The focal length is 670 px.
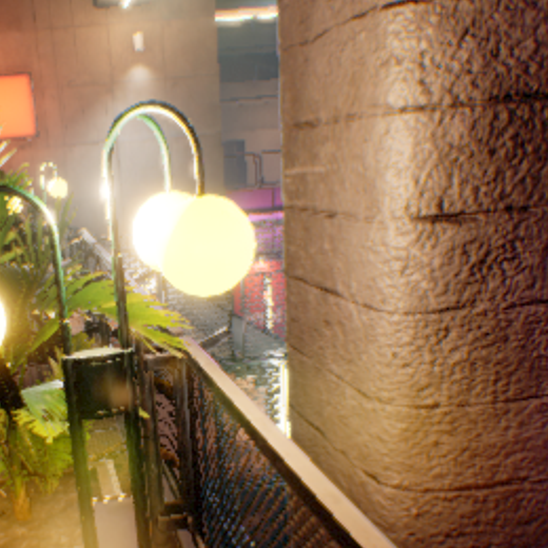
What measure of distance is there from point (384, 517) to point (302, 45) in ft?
7.45

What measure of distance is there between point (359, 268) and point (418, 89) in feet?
2.47

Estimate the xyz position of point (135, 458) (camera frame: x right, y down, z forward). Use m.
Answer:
(-0.47, 0.62, 2.17)

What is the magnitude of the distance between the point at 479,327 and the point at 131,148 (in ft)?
56.7

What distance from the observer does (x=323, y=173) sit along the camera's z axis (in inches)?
134

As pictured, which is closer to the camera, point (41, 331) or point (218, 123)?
point (41, 331)

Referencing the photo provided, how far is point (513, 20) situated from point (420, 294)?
40.6 inches

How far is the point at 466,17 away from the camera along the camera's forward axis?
9.11ft

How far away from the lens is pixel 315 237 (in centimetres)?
356

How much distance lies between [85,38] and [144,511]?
18.2 meters

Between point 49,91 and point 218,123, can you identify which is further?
point 218,123

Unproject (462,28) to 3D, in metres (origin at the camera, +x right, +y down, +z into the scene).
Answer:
(0.64, -0.86, 2.78)

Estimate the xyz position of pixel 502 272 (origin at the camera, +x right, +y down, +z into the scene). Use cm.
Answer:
(87, 2, 297)

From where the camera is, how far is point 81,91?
60.5ft

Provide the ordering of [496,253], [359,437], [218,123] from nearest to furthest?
[496,253]
[359,437]
[218,123]

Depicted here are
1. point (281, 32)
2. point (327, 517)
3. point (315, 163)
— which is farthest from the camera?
point (281, 32)

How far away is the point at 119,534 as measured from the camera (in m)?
2.20

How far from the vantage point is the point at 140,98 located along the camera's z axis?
62.5ft

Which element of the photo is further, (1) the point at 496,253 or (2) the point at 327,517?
(1) the point at 496,253

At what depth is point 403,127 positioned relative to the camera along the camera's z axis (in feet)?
9.35

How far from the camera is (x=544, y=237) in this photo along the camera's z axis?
118 inches

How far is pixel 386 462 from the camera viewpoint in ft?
10.2

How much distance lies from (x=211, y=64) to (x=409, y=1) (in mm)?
17661
